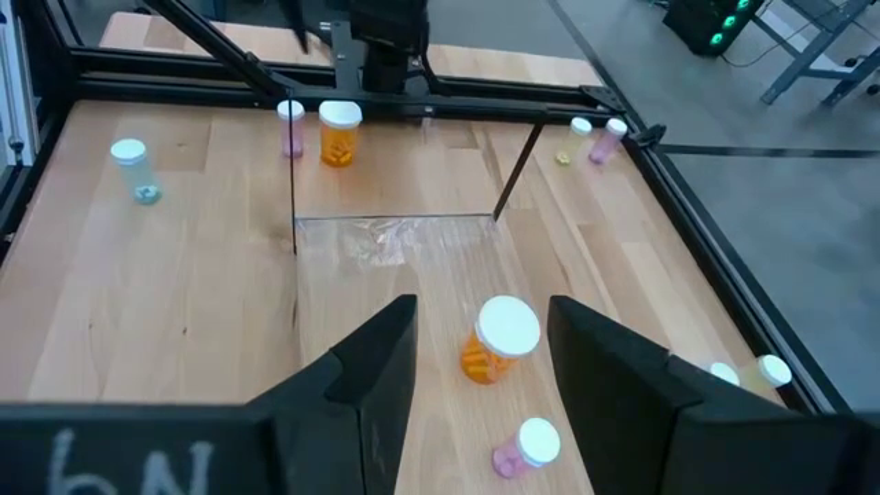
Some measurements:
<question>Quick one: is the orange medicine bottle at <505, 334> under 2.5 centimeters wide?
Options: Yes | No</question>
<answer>No</answer>
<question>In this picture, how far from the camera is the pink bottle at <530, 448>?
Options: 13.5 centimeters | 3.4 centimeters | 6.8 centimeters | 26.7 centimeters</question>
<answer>26.7 centimeters</answer>
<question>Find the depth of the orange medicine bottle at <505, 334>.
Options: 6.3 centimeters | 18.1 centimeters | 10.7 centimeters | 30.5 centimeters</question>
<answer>30.5 centimeters</answer>
